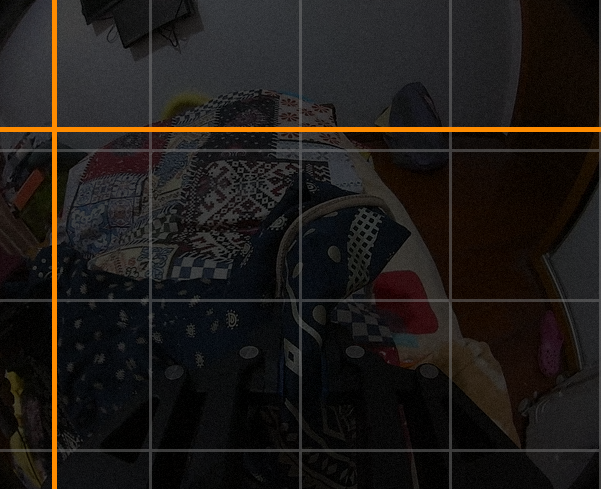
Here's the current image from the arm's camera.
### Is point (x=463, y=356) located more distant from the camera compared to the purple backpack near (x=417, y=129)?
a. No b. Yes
a. No

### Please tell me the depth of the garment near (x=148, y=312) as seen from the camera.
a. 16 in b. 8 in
b. 8 in

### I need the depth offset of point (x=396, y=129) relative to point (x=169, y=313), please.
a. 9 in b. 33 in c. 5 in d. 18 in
b. 33 in

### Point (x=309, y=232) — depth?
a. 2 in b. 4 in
b. 4 in

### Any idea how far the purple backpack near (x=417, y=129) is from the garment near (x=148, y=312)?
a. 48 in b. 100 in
a. 48 in

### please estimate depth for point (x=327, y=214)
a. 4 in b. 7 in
a. 4 in

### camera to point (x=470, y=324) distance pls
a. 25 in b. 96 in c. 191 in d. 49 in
a. 25 in

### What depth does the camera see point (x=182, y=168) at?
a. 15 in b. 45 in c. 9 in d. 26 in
a. 15 in

